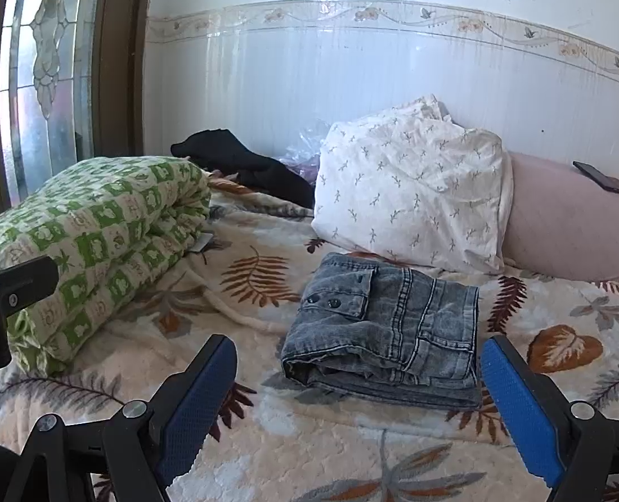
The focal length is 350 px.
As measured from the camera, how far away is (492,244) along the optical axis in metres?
0.57

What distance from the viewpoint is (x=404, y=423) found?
317 millimetres

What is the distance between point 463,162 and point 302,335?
0.50 m

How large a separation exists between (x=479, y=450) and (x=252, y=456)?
224mm

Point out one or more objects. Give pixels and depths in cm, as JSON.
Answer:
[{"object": "bedspread", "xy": [358, 488], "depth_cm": 25.0}, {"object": "folded pants", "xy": [385, 335], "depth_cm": 35.0}]

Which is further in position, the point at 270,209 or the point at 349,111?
the point at 349,111

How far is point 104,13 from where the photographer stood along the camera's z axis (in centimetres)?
80.6

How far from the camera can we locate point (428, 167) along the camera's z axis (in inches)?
24.92

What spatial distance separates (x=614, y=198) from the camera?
576 millimetres

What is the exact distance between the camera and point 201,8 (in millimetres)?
974

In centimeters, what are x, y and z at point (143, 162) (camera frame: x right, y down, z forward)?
(-27.5, -14.0, 50.7)

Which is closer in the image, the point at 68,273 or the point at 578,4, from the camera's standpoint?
the point at 68,273

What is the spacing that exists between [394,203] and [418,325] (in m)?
0.29

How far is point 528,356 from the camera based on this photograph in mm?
398

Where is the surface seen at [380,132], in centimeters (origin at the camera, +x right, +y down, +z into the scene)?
(14.7, -25.2, 69.2)

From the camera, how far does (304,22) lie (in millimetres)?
886

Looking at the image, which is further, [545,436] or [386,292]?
[386,292]

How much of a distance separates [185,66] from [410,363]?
1.23 metres
